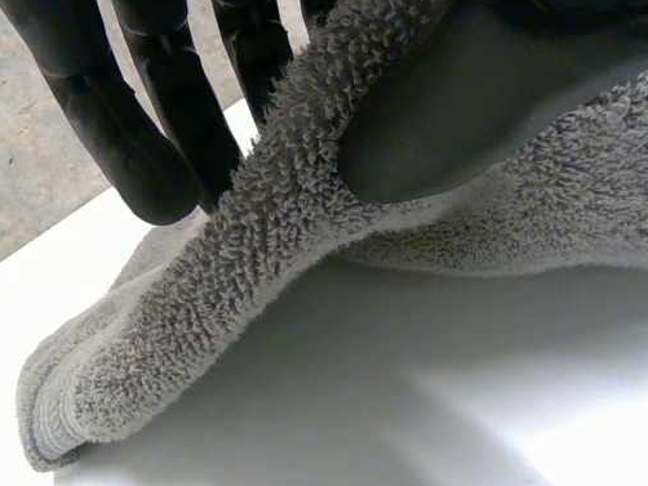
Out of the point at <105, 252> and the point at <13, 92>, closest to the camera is the point at <105, 252>.
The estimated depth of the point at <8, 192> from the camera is 64.3 cm.
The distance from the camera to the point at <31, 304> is 49.1 cm.
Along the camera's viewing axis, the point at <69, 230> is 63.6 cm out.
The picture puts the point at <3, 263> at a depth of 64.8 cm.
